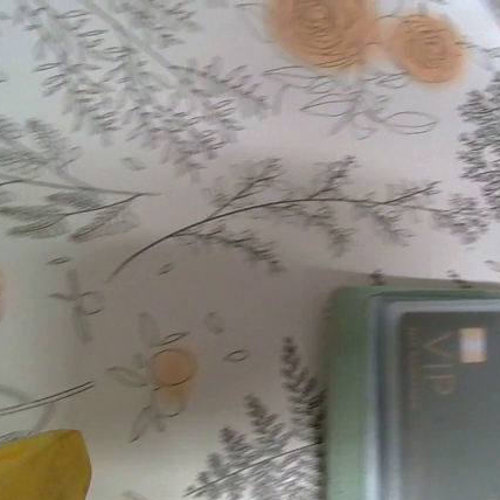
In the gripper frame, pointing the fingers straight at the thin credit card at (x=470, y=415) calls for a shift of 2.0 inches to the right and 1.2 inches down.
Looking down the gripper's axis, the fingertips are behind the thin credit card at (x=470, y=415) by 1.7 inches.
